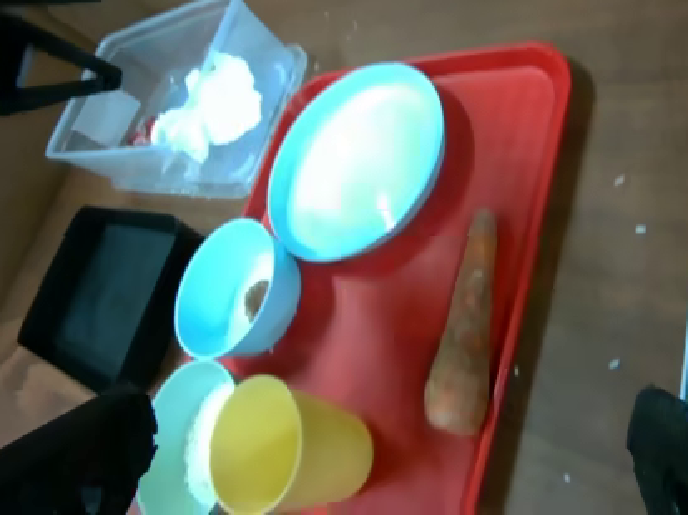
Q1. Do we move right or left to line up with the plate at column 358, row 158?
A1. left

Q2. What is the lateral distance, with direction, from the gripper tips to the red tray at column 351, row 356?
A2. 2.9 cm to the left

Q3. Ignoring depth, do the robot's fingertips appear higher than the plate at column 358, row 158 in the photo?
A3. no

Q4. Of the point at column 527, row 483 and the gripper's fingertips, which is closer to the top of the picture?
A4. the gripper's fingertips

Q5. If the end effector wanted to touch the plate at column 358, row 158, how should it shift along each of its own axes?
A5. 2.9 cm to the left, 8.1 cm down, 38.0 cm forward

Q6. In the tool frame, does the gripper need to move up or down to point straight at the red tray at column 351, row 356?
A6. down

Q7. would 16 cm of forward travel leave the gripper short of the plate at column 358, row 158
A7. yes

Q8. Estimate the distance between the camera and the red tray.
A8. 39.4 cm

